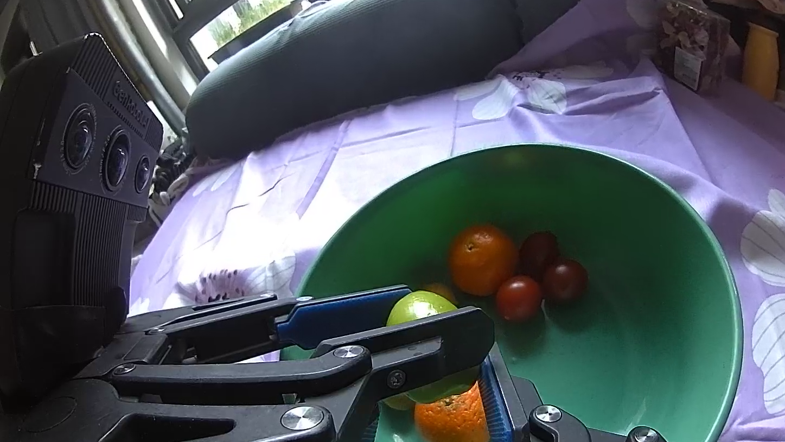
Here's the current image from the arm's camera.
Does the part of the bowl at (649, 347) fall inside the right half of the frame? yes
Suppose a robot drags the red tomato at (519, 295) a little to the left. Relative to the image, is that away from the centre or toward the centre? toward the centre
